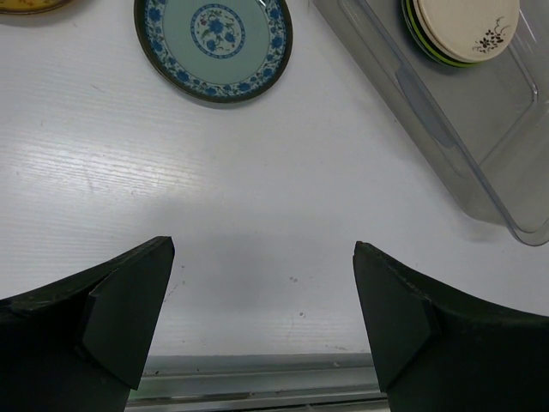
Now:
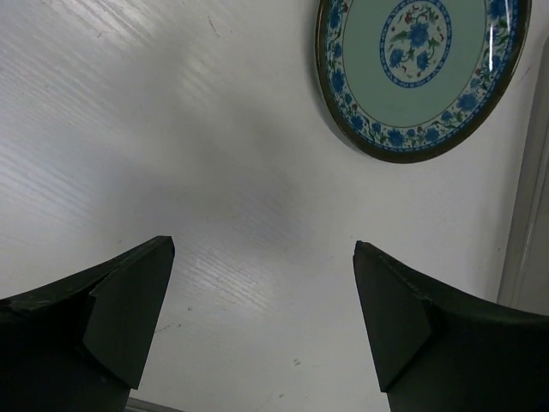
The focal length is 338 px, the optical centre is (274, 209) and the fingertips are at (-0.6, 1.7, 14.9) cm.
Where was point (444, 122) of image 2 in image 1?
[270, 61]
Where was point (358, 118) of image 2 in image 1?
[210, 88]
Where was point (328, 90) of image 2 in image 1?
[178, 83]
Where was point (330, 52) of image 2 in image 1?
[167, 63]
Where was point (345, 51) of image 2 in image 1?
[177, 58]
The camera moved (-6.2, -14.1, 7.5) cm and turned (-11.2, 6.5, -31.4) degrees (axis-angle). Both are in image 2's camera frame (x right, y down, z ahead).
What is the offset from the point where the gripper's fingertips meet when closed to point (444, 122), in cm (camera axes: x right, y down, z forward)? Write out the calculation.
Match in image 1: (270, 61)
Lens distortion: small
With the camera's turn undone = (270, 61) rotated by (11.2, -6.5, 31.4) degrees = (336, -10)
Disparity in y = -10 − 122 = -132 px
Pixels from centre = -10 − 209 = -219 px
Depth = (focal length × move down − pixels from centre × move ahead) / disparity = (338 × (-14.1) − (-219) × 7.5) / (-132) = (-4765.8 − (-1642.5)) / (-132) = -3123.3 / (-132) = 23.7 cm
Right of the camera ≈ 12.1 cm
Down from the camera ≈ -6.2 cm
Offset = (right, down, depth) − fingertips = (12.1, -6.2, 23.7) − (-0.6, 1.7, 14.9) = (12.7, -7.9, 8.8) cm
Between the fingers? no
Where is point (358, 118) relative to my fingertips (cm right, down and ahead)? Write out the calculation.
Match in image 1: (210, 88)
Lens distortion: small
With the camera's turn undone = (210, 88) rotated by (11.2, -6.5, 31.4) degrees = (264, -22)
Disparity in y = -22 − 118 = -140 px
Pixels from centre = -22 − 209 = -231 px
Depth = (focal length × move down − pixels from centre × move ahead) / disparity = (338 × (-14.1) − (-231) × 7.5) / (-140) = (-4765.8 − (-1732.5)) / (-140) = -3033.3 / (-140) = 21.7 cm
Right of the camera = (x − centre x) × depth / focal length = (358 − 274) × 21.7 / 338 = 5.4 cm
Down from the camera = (y − centre y) × depth / focal length = (118 − 209) × 21.7 / 338 = -5.8 cm
Offset = (right, down, depth) − fingertips = (5.4, -5.8, 21.7) − (-0.6, 1.7, 14.9) = (6.0, -7.5, 6.8) cm
Between the fingers? no
